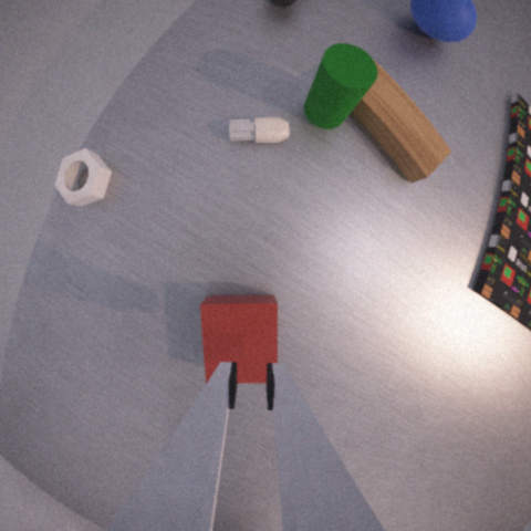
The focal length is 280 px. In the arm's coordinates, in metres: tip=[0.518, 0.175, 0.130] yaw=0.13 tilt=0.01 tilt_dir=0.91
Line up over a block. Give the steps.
Block: at (240, 334)
Where the gripper would land: (252, 347)
Gap right in the image ≈ -0.007 m
Gap up in the image ≈ 0.007 m
Image right, in the arm's axes = (cos(yaw), sin(yaw)) = (cos(0.13), sin(0.13)) = (0.992, 0.130)
Image up, in the arm's axes = (-sin(yaw), cos(yaw)) = (-0.130, 0.992)
Move = gap right × image right + gap up × image up = -0.007 × (0.992, 0.130) + 0.007 × (-0.130, 0.992) = (-0.008, 0.006) m
New position = tip + move = (0.518, 0.175) + (-0.008, 0.006) = (0.510, 0.181) m
Length of the move = √((-0.008)² + 0.006²) = 0.010 m
Lined up already (within 0.02 m)? 0.010 < 0.02, so yes
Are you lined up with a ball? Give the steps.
Ball: at (444, 20)
Where the gripper would land: (252, 347)
Gap right in the image ≈ 0.138 m
Gap up in the image ≈ 0.228 m
Image right, in the arm's axes = (cos(yaw), sin(yaw)) = (cos(0.13), sin(0.13)) = (0.992, 0.130)
Image up, in the arm's axes = (-sin(yaw), cos(yaw)) = (-0.130, 0.992)
Move = gap right × image right + gap up × image up = 0.138 × (0.992, 0.130) + 0.228 × (-0.130, 0.992) = (0.107, 0.244) m
New position = tip + move = (0.518, 0.175) + (0.107, 0.244) = (0.625, 0.419) m
Length of the move = √(0.107² + 0.244²) = 0.266 m
Lined up (within 0.02 m)? 0.266 ≥ 0.02, so no
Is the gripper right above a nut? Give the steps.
Nut: at (73, 174)
Where the gripper would land: (252, 347)
Gap right in the image ≈ -0.121 m
Gap up in the image ≈ 0.105 m
Image right, in the arm's axes = (cos(yaw), sin(yaw)) = (cos(0.13), sin(0.13)) = (0.992, 0.130)
Image up, in the arm's axes = (-sin(yaw), cos(yaw)) = (-0.130, 0.992)
Move = gap right × image right + gap up × image up = -0.121 × (0.992, 0.130) + 0.105 × (-0.130, 0.992) = (-0.134, 0.088) m
New position = tip + move = (0.518, 0.175) + (-0.134, 0.088) = (0.384, 0.263) m
Length of the move = √((-0.134)² + 0.088²) = 0.160 m
Lined up (within 0.02 m)? 0.160 ≥ 0.02, so no
